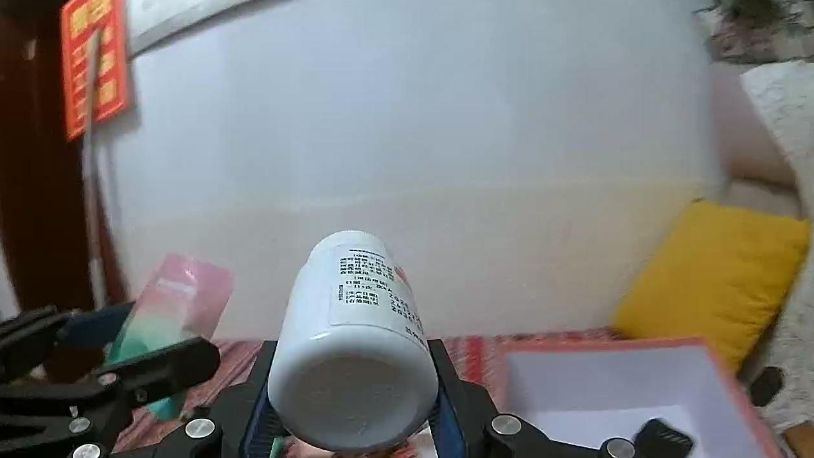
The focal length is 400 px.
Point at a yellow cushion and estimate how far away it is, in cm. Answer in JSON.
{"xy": [688, 281], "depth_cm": 56.9}
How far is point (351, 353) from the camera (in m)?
0.088
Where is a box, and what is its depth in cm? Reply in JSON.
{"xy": [584, 394], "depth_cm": 52.3}
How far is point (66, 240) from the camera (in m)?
1.250
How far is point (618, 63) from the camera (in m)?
0.667
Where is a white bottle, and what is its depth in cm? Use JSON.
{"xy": [353, 374], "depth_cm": 9.0}
